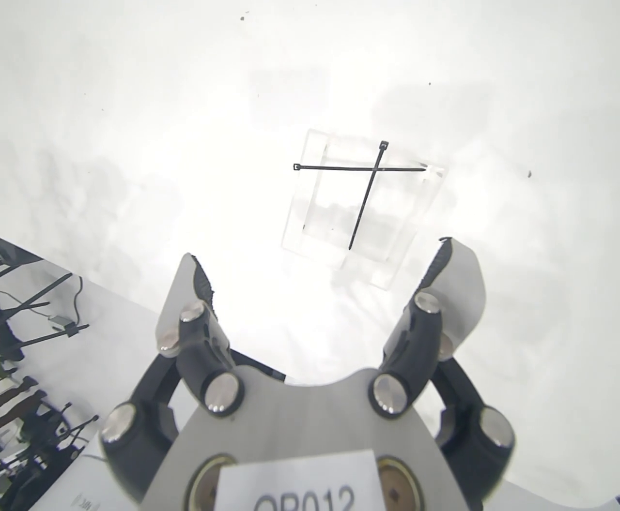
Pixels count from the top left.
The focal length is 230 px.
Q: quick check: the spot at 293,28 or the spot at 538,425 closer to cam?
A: The spot at 293,28
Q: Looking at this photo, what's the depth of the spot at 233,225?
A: 239 millimetres
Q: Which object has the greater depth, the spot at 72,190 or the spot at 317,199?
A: The spot at 72,190
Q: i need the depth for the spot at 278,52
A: 173 millimetres
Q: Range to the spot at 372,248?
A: 199 millimetres
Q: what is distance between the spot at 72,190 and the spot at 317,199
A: 366 millimetres
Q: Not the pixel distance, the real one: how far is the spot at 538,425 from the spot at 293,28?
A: 402 millimetres
